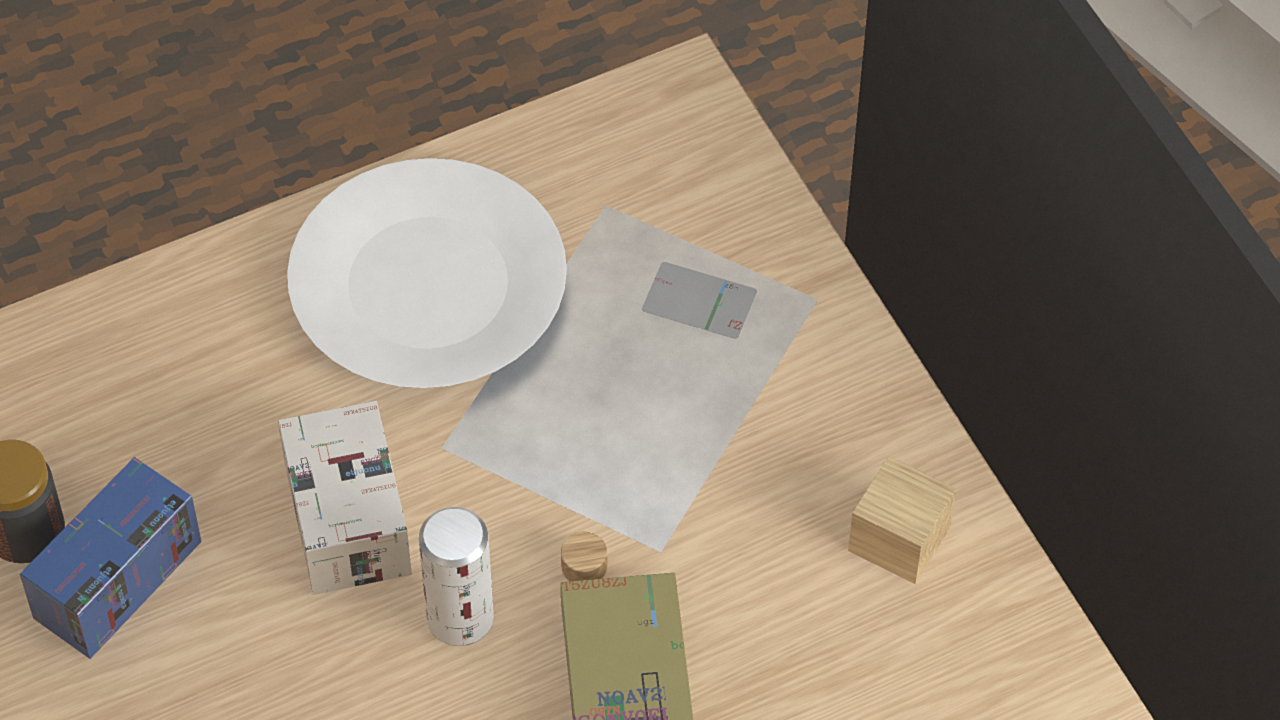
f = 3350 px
Query: So how far away from us is the card seen at (x=699, y=300) in this picture, in m? Leave out the unit.
Result: 2.83
Query: I want to know how far the card seen at (x=699, y=300) is from pixel (x=1167, y=361). Use m. Leave out the unit.
Result: 0.39
Query: Where along the depth axis is the box seen at (x=111, y=557), counting from the camera, in m? Leave out the unit.
Result: 2.60
Query: checking depth order, pixel (x=446, y=547) or pixel (x=103, y=28) nearer the camera?
Result: pixel (x=446, y=547)
Query: Distance of the plate seen at (x=427, y=273) relative to the box seen at (x=111, y=557), in m? Leave out the unit.
Result: 0.40
Query: Pixel (x=575, y=623) is how far from the camera, in m? Leave out the unit.
Result: 2.62
